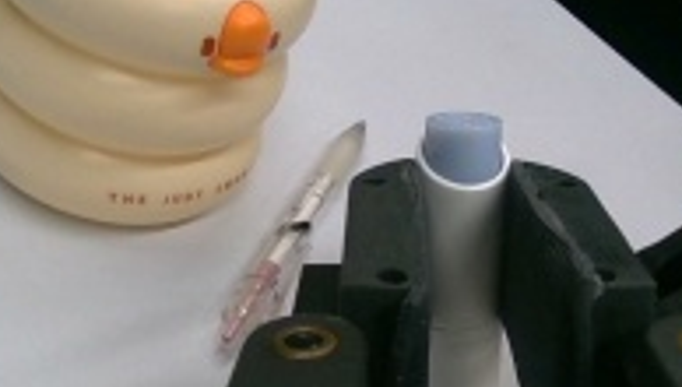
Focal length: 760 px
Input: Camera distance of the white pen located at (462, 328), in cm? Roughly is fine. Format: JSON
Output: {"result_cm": 10}
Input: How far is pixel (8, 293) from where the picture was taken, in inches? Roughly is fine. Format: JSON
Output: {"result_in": 9}
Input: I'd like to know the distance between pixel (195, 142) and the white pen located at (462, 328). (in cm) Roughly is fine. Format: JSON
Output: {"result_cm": 16}
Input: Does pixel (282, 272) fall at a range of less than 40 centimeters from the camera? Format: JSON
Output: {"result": true}
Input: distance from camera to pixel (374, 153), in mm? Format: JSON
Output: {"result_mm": 353}
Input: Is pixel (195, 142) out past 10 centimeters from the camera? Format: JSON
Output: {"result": true}
